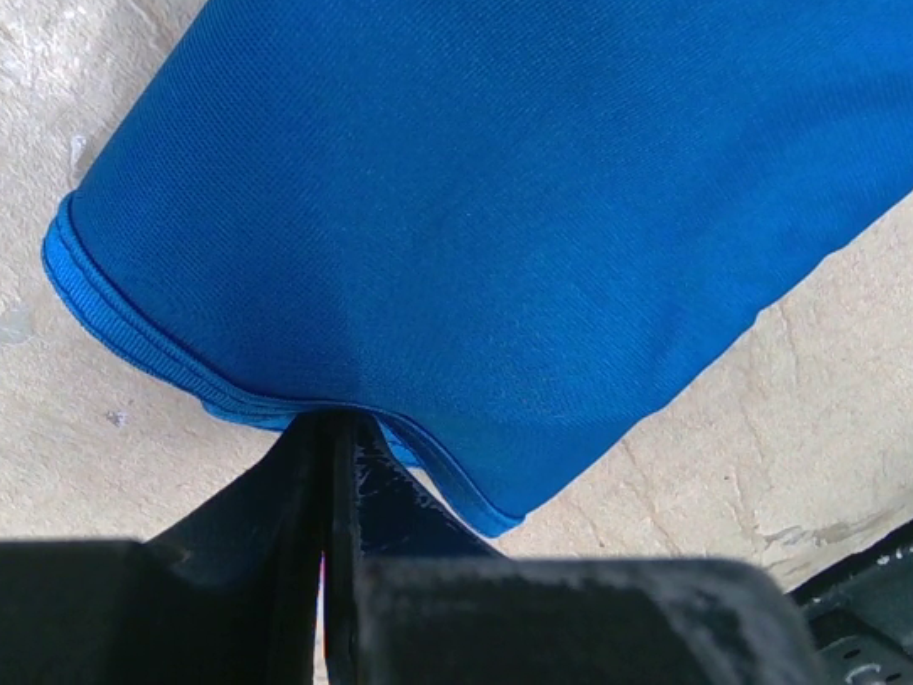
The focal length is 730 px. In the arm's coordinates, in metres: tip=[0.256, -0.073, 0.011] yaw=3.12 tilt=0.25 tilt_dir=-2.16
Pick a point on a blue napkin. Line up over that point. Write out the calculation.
Blue napkin: at (536, 105)
Spot straight below the gripper: (336, 397)
Offset right in the picture ≈ 0.031 m
Offset up in the picture ≈ 0.066 m
Picture right, in the arm's axes = (cos(yaw), sin(yaw)) = (cos(3.12), sin(3.12)) = (-1.000, 0.022)
Picture up, in the arm's axes = (-sin(yaw), cos(yaw)) = (-0.022, -1.000)
Move = offset right * picture right + offset up * picture up = 0.031 * (-1.000, 0.022) + 0.066 * (-0.022, -1.000) = (-0.032, -0.065) m
New position = tip + move = (0.256, -0.073) + (-0.032, -0.065) = (0.224, -0.138) m
Distance to move = sqrt((-0.032)^2 + (-0.065)^2) = 0.072 m
Lined up to begin with (within 0.02 m)? 0.072 >= 0.02, so no
